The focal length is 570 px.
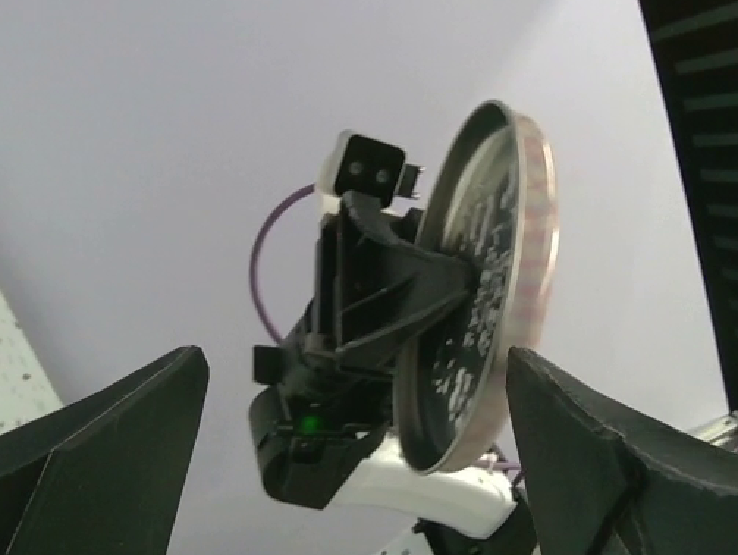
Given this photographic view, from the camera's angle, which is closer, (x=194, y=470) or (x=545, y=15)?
(x=545, y=15)

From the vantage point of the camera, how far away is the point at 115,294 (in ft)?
2.425

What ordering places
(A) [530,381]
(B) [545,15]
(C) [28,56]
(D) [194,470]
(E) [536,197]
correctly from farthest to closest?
(D) [194,470]
(B) [545,15]
(C) [28,56]
(E) [536,197]
(A) [530,381]

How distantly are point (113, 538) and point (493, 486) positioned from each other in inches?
17.53

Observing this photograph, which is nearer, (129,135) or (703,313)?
(129,135)

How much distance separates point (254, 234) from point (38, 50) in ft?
1.082

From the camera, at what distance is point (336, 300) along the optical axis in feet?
0.957

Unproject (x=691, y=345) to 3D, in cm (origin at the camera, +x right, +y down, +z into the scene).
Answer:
(48.7, 10.3, 84.7)

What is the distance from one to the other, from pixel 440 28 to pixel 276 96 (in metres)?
0.228

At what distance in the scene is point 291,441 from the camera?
37.7cm

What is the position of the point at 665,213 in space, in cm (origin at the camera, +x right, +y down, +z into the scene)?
(42.3, -9.1, 79.8)

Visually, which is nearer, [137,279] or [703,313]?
[137,279]

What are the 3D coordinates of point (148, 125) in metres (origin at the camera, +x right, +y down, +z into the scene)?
(-0.274, -0.189, 0.711)

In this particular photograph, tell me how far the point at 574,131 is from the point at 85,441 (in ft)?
2.518

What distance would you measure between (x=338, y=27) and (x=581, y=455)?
28.53 inches

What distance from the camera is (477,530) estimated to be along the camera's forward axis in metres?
0.505

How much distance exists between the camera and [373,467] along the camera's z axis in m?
0.424

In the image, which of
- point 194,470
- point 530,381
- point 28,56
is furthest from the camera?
point 194,470

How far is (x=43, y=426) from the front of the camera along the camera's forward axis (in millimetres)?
93

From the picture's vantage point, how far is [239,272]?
0.766 meters

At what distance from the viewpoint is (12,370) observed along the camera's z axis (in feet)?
2.082

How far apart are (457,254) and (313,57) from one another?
0.557 metres

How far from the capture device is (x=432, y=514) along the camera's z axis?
0.483 metres
